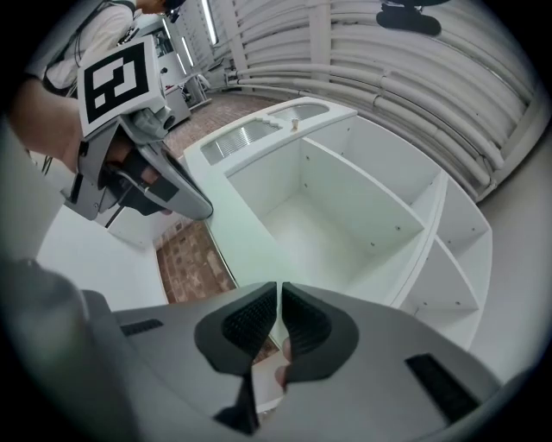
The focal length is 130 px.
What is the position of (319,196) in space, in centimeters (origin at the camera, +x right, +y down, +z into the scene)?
(14.9, -8.8, 45.8)

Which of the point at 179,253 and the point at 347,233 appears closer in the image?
the point at 347,233

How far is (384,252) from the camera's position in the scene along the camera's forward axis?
0.307m

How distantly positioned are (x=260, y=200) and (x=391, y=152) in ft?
1.772

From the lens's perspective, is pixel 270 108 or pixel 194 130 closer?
pixel 270 108

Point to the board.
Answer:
[234,243]

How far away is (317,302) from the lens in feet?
0.235

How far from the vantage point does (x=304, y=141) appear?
338 millimetres

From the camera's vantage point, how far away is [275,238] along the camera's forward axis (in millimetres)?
475

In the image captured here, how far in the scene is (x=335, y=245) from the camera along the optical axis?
431 mm

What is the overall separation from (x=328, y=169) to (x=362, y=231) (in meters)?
0.220

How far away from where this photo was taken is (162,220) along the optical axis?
20.38 inches

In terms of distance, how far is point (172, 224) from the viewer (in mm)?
573

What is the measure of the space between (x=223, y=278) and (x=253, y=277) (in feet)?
1.524

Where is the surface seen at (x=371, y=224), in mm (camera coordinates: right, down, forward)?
(259, 12, 319)

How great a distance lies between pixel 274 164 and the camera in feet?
1.188

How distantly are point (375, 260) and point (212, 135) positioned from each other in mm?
699

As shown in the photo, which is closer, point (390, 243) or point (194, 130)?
point (390, 243)
